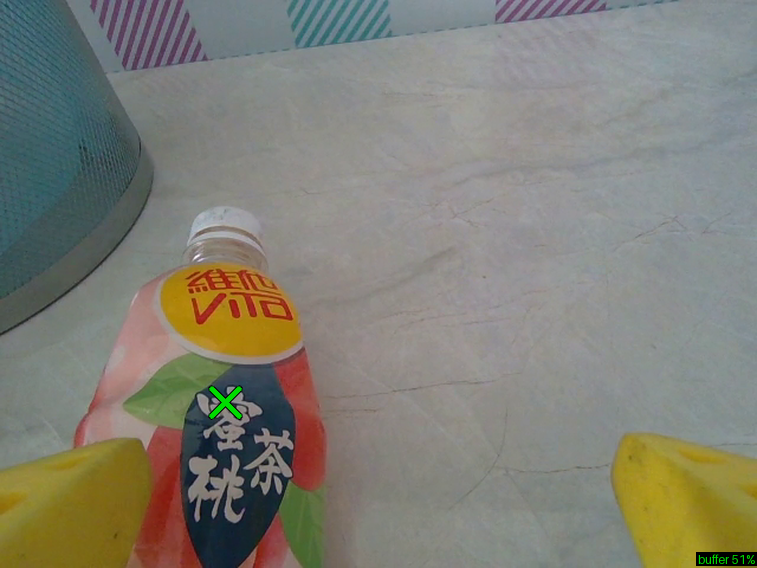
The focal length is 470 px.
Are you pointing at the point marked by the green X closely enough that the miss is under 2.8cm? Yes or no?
No
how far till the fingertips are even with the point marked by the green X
Close to 2.3cm.
